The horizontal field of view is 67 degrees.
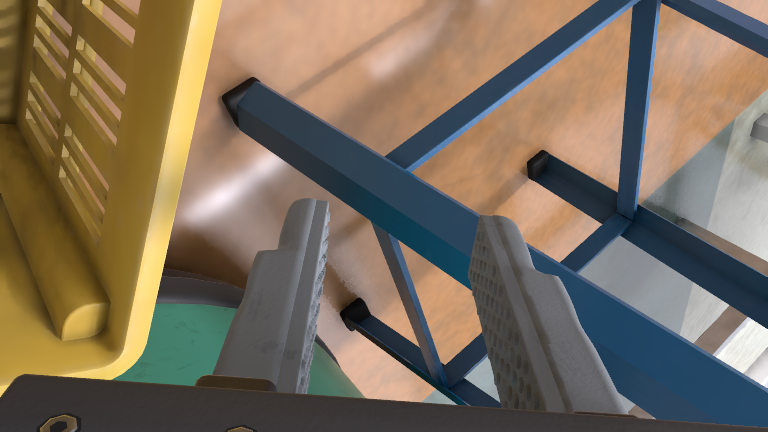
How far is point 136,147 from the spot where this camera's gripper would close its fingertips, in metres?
0.110

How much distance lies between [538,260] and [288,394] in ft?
0.831

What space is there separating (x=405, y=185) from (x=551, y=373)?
258 mm

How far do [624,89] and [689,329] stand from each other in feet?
4.107

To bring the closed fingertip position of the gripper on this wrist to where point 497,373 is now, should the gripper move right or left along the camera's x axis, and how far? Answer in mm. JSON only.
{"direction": "right", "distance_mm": 20}

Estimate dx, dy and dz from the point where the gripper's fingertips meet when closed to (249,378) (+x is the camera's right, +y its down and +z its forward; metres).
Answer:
(-0.026, 0.019, -0.074)

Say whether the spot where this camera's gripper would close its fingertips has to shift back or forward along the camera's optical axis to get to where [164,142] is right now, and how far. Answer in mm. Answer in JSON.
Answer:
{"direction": "forward", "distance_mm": 30}

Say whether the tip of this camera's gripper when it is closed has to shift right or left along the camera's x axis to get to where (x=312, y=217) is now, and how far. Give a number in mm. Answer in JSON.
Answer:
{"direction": "left", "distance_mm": 23}

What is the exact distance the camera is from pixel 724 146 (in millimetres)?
1174

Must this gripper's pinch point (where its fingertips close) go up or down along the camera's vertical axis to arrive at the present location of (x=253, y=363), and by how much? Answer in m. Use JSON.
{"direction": "down", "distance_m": 0.019}

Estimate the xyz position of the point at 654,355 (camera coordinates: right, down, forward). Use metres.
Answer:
(0.128, 0.066, 0.275)

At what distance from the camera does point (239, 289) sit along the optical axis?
456 millimetres

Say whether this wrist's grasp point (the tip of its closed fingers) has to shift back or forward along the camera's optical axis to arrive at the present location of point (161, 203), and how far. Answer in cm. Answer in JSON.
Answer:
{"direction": "forward", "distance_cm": 4.0}

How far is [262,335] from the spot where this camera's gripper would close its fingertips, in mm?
67

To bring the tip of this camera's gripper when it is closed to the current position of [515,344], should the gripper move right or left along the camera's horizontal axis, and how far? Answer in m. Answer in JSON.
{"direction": "right", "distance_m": 0.022}

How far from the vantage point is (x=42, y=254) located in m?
0.254

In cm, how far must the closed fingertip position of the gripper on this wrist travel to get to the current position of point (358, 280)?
49.7

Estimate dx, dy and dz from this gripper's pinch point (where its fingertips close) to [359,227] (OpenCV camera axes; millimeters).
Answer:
(-31, 6, 448)

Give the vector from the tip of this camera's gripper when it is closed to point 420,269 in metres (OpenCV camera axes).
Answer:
(0.041, 0.060, 0.557)

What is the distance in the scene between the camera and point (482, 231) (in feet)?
0.506
